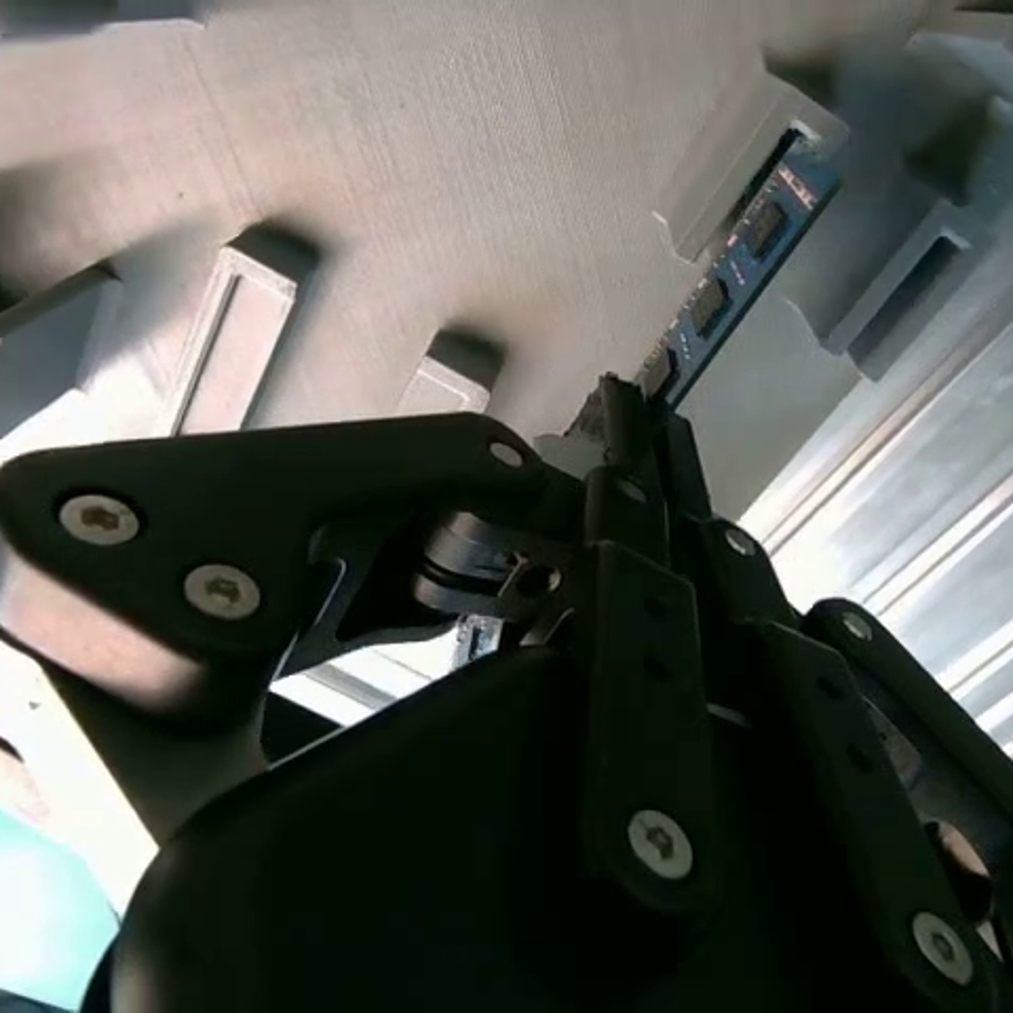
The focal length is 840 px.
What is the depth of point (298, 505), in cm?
9.0
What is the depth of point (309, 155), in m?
0.173
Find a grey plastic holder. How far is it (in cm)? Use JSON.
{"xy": [760, 106], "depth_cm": 15.0}
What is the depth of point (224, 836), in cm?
5.9
